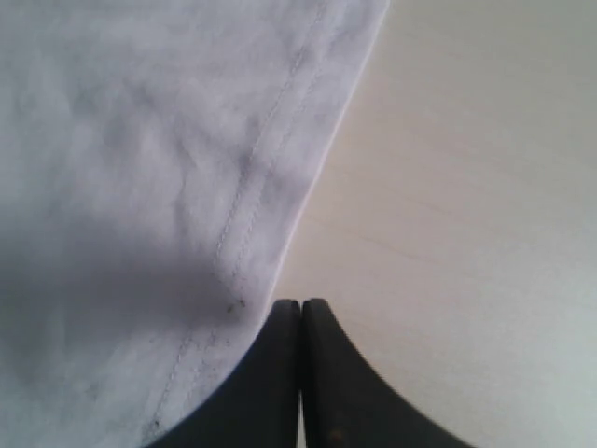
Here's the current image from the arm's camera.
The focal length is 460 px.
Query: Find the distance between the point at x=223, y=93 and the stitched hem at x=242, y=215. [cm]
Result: 3.7cm
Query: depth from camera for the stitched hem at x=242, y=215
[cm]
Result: 14.0cm
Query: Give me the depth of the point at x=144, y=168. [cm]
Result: 13.6cm
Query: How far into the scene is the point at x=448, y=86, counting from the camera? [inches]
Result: 5.9in
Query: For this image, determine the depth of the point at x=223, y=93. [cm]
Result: 13.9cm
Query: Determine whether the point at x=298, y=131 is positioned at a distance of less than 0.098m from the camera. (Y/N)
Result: N
